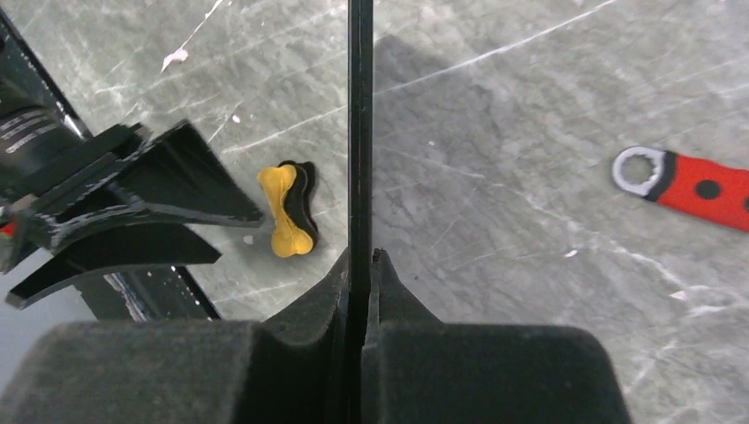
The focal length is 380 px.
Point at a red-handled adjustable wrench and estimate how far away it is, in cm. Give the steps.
Location: (695, 185)
Edges: (677, 210), (692, 157)
Apparent size = sqrt((692 - 677)**2 + (210 - 157)**2) = 55 px
Physical size ~ 3.4 cm
Depth = focal length * physical size / apparent size = 380 * 3.4 / 55 = 23.5 cm
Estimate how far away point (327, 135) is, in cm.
31.3
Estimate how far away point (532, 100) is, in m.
0.271
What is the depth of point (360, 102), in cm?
9.1
